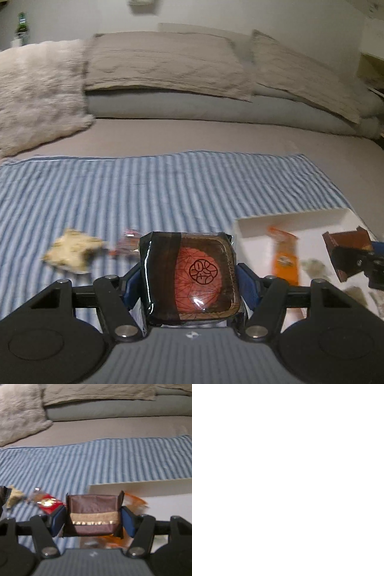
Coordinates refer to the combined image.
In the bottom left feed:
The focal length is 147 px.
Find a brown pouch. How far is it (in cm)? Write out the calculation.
Pixel: (94, 513)
Edge pixels: (92, 494), (95, 535)
Size in the image = sqrt((95 - 92)^2 + (535 - 494)^2) = 41 px
True size: about 3.8 cm
Depth = focal length * true size / size in the image = 147 * 3.8 / 41 = 13.6 cm
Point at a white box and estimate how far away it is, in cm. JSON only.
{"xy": [152, 488], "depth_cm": 34.1}
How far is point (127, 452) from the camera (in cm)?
51.9
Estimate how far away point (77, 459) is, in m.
0.533
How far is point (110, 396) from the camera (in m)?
0.787
